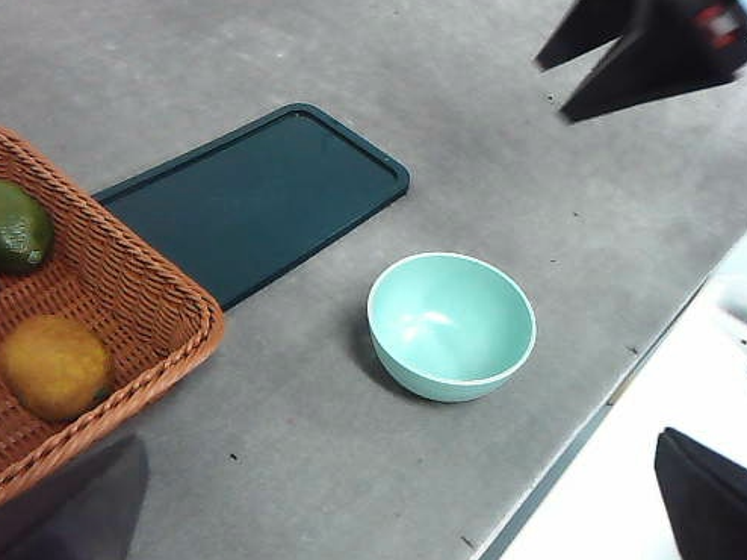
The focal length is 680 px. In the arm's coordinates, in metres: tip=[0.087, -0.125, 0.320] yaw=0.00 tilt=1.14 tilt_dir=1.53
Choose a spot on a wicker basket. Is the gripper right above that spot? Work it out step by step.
Wicker basket: pixel (136, 276)
Spot straight below the gripper: below the picture
Gap right in the picture ≈ -0.164 m
Gap up in the picture ≈ 0.269 m
Picture right, in the arm's axes = (cos(yaw), sin(yaw)) = (cos(0.00), sin(0.00)) = (1.000, 0.000)
Picture up, in the arm's axes = (-sin(yaw), cos(yaw)) = (0.000, 1.000)
Move = gap right · picture right + gap up · picture up = -0.164 · (1.000, 0.000) + 0.269 · (0.000, 1.000) = (-0.164, 0.269) m
New position = tip + move = (0.087, -0.125) + (-0.164, 0.269) = (-0.077, 0.144) m
Distance to move = √((-0.164)² + 0.269²) = 0.315 m
Lined up (within 0.02 m)? 0.315 ≥ 0.02, so no
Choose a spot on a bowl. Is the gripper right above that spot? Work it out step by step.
Bowl: pixel (449, 323)
Spot straight below the gripper: below the picture
Gap right in the picture ≈ 0.060 m
Gap up in the picture ≈ 0.289 m
Picture right, in the arm's axes = (cos(yaw), sin(yaw)) = (cos(0.00), sin(0.00)) = (1.000, 0.000)
Picture up, in the arm's axes = (-sin(yaw), cos(yaw)) = (0.000, 1.000)
Move = gap right · picture right + gap up · picture up = 0.060 · (1.000, 0.000) + 0.289 · (0.000, 1.000) = (0.060, 0.289) m
New position = tip + move = (0.087, -0.125) + (0.060, 0.289) = (0.147, 0.164) m
Distance to move = √(0.060² + 0.289²) = 0.295 m
Lined up (within 0.02 m)? 0.295 ≥ 0.02, so no
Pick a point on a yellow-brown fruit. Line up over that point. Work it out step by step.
Yellow-brown fruit: pixel (3, 226)
Spot straight below the gripper: below the picture
Gap right in the picture ≈ -0.256 m
Gap up in the picture ≈ 0.294 m
Picture right, in the arm's axes = (cos(yaw), sin(yaw)) = (cos(0.00), sin(0.00)) = (1.000, 0.000)
Picture up, in the arm's axes = (-sin(yaw), cos(yaw)) = (0.000, 1.000)
Move = gap right · picture right + gap up · picture up = -0.256 · (1.000, 0.000) + 0.294 · (0.000, 1.000) = (-0.256, 0.294) m
New position = tip + move = (0.087, -0.125) + (-0.256, 0.294) = (-0.169, 0.169) m
Distance to move = √((-0.256)² + 0.294²) = 0.390 m
Lined up to begin with (within 0.02 m)? 0.390 ≥ 0.02, so no
